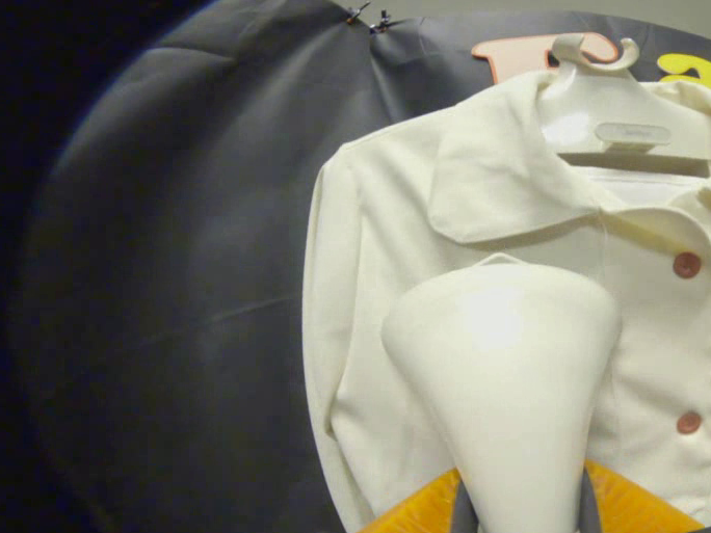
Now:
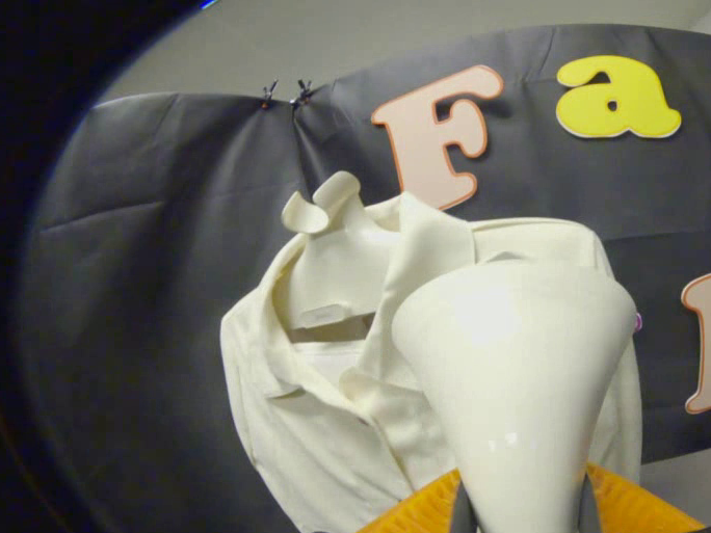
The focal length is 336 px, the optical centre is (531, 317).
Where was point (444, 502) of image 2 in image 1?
on the gripper
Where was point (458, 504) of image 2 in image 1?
on the gripper
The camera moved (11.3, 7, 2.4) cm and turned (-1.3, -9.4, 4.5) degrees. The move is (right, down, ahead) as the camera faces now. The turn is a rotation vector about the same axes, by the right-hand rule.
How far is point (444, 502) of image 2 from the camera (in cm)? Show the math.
In image 1: it moves with the camera, so can't triangulate
Depth ≈ 9.7 cm
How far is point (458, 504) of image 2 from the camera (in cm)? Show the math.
In image 1: it moves with the camera, so can't triangulate
Depth ≈ 9.6 cm
